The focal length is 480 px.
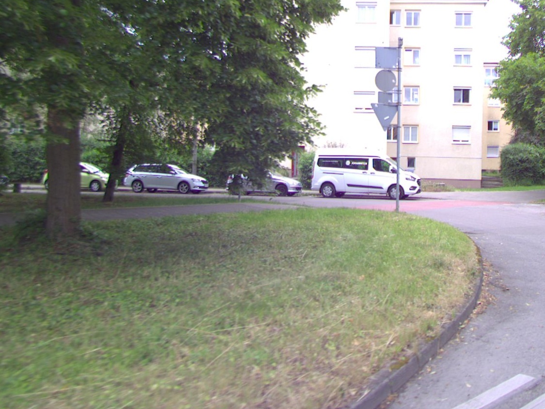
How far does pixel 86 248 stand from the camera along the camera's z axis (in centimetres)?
787

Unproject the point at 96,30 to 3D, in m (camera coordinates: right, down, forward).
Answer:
(-1.92, -1.86, 5.56)

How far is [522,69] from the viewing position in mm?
19396

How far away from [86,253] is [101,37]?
10.4ft

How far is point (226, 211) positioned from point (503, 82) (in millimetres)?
14576

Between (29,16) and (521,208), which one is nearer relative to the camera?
(29,16)

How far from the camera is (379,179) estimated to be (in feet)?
71.2

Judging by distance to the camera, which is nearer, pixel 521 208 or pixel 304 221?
pixel 304 221

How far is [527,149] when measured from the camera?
35.2m

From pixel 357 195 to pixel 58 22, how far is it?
66.8ft

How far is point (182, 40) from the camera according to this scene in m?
5.59

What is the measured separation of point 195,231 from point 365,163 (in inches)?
533

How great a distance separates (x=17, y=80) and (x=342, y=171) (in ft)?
59.8

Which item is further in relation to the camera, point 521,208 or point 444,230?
point 521,208

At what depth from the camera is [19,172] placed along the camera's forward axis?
3132cm

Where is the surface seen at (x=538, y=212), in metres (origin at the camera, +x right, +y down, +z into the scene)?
(8.80, 0.30, 14.94)

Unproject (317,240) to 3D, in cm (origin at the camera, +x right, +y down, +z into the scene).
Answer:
(79, 59, 831)

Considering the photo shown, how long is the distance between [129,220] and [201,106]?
18.9ft

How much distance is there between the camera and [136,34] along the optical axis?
5.50 meters

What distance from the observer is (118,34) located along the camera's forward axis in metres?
5.64

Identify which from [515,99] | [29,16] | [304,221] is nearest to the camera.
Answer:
[29,16]

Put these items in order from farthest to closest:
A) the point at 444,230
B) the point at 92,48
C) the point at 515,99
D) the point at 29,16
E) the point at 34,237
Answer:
1. the point at 515,99
2. the point at 444,230
3. the point at 34,237
4. the point at 92,48
5. the point at 29,16

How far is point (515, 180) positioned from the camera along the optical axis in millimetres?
34086
